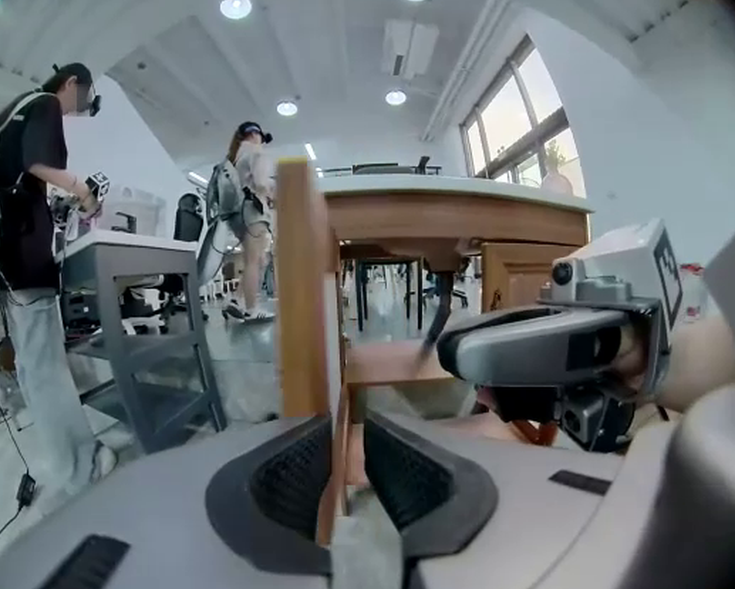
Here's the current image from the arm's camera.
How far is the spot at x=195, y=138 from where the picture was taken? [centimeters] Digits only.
486.2

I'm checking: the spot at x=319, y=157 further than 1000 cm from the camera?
no

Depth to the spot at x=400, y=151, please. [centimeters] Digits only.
614.4

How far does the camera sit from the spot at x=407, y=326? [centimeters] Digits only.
137.2

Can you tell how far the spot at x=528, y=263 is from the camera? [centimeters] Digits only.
35.8

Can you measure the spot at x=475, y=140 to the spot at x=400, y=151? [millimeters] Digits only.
2328

